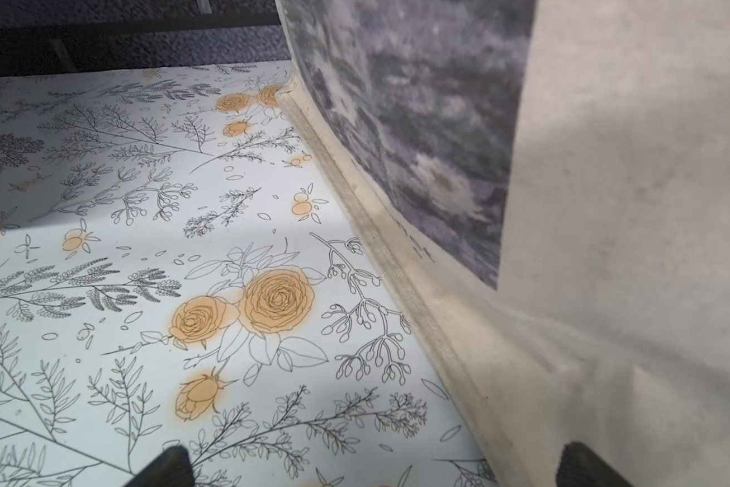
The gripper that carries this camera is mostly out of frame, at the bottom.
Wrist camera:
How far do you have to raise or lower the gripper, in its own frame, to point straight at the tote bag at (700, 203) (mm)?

Up: 65 mm.

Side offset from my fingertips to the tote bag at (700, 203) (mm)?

Right: 58 mm.

